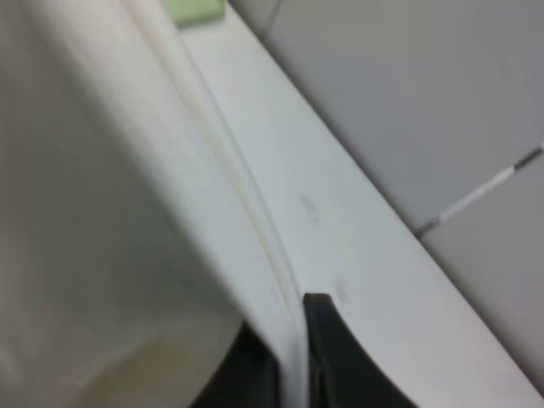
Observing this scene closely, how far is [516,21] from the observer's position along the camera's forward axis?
0.564 meters

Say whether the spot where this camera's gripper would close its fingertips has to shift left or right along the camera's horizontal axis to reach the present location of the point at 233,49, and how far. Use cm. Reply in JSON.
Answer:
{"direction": "left", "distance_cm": 6.9}

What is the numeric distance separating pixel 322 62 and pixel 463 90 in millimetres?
236

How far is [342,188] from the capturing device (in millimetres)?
772

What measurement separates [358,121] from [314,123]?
0.074 m

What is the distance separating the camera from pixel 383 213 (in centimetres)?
77.5

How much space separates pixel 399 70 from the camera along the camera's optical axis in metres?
0.693

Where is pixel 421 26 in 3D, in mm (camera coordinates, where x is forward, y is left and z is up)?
(647, -182, 220)

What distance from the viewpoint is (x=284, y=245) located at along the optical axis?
67.8cm

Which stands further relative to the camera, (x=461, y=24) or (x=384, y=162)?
(x=384, y=162)

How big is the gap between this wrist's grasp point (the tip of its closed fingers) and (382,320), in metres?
0.580

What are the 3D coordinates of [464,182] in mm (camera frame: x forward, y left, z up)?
(695, -254, 30)

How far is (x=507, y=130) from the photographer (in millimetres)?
620

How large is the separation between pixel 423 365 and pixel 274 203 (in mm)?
281

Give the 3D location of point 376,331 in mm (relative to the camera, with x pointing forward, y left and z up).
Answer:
(659, -130, -162)

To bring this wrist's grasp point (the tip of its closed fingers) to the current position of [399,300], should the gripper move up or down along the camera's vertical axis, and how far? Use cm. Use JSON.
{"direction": "down", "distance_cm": 9.9}

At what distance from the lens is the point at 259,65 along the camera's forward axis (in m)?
0.850

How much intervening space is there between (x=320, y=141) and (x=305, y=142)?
0.027 m

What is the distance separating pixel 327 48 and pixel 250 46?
0.152 m

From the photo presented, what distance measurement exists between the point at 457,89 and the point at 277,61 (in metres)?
0.330

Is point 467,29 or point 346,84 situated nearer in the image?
point 467,29

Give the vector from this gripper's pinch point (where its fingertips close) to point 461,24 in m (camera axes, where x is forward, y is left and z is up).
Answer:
(0.490, -0.217, 0.240)

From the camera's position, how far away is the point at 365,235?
0.738 meters

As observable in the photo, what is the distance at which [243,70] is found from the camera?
82.8 cm
